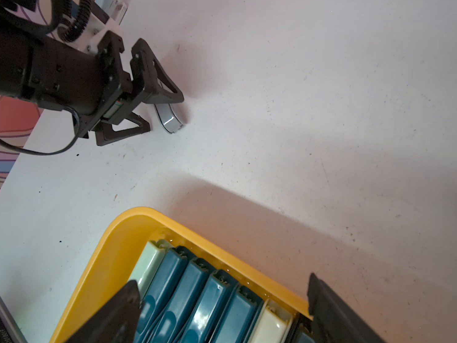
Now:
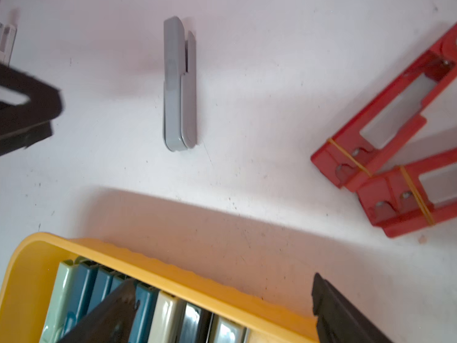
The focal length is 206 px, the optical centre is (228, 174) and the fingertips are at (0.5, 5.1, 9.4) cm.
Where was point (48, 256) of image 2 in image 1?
[139, 232]
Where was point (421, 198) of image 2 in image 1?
out of view
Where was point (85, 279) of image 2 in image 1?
[173, 267]
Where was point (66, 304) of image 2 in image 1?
[147, 286]
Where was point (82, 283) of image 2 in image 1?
[169, 270]
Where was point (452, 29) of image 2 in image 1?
out of view
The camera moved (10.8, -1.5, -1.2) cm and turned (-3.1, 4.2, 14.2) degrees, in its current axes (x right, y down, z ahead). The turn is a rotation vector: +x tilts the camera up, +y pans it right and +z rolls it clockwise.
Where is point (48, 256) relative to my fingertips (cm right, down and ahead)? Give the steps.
In image 1: (139, 232)
Lens distortion: small
Corrected for the turn = (139, 232) rotated by (3.1, -4.2, -14.2) degrees = (138, 244)
Parallax in x = 138 - 48 = 90 px
Pixels from centre = 138 - 228 = -90 px
Depth = (focal length × move right - pixels from centre × move ahead) / parallax = (206 × 10.8 - (-90) × (-1.2)) / 90 = (2224.8 - 108) / 90 = 2116.8 / 90 = 23.5 cm
Right of the camera ≈ -20.6 cm
Down from the camera ≈ 8.8 cm
Offset = (right, down, depth) - fingertips = (-20.6, 8.8, 23.5) - (0.5, 5.1, 9.4) = (-21.1, 3.7, 14.1) cm
Would closing now pinch that exact spot? no
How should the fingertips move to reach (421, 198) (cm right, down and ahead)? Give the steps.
In image 1: out of view, so can't triangulate
Estimated depth ≈ 15.7 cm
Right of the camera = (x - centre x) × depth / focal length = (421 - 228) × 15.7 / 206 = 14.7 cm
Down from the camera = (y - centre y) × depth / focal length = (198 - 174) × 15.7 / 206 = 1.8 cm
Offset = (right, down, depth) - fingertips = (14.7, 1.8, 15.7) - (0.5, 5.1, 9.4) = (14.2, -3.3, 6.3) cm
Would closing now pinch that exact spot? no
